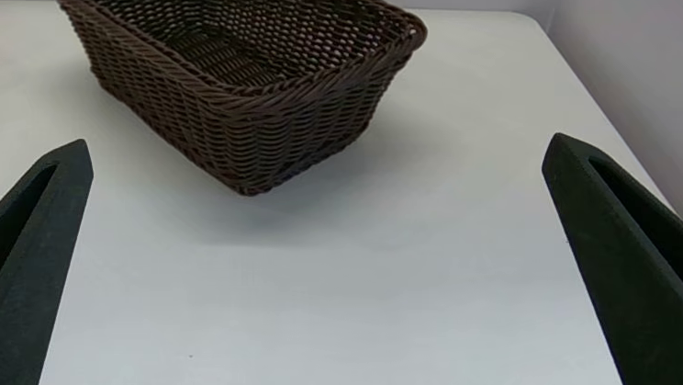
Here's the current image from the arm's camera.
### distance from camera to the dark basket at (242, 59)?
56.2 cm

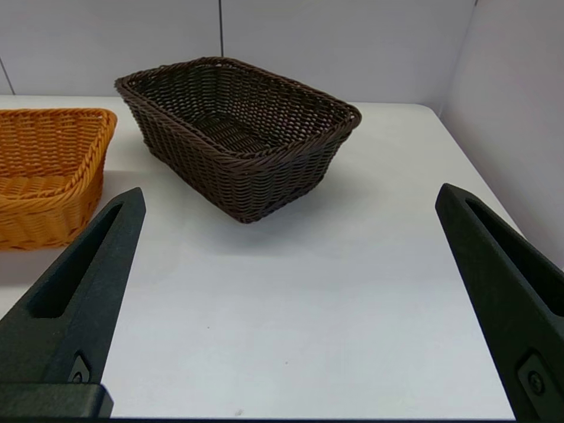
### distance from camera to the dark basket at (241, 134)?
56.9 cm

